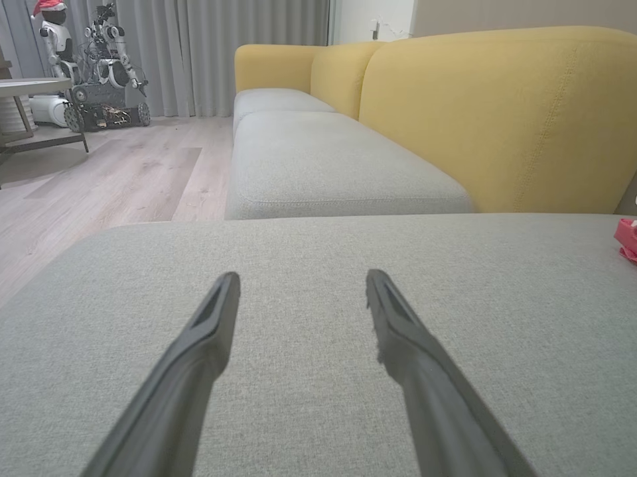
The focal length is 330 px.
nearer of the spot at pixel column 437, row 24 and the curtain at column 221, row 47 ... the spot at pixel column 437, row 24
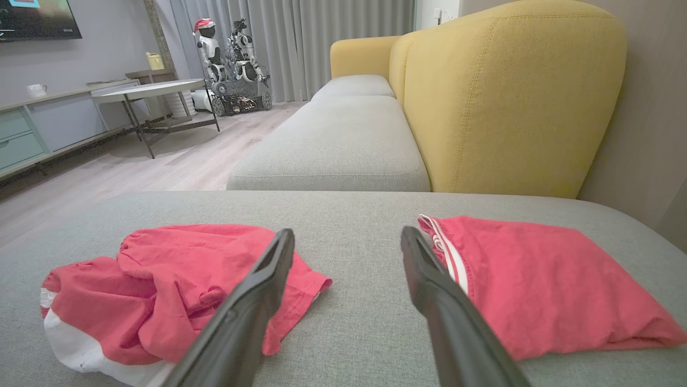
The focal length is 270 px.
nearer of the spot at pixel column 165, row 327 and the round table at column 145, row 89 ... the spot at pixel column 165, row 327
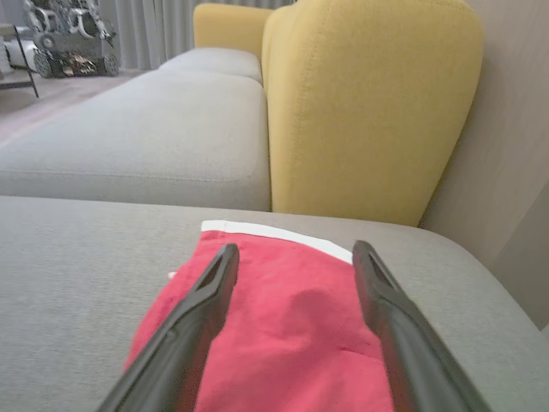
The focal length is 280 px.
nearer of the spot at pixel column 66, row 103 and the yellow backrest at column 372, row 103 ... the yellow backrest at column 372, row 103
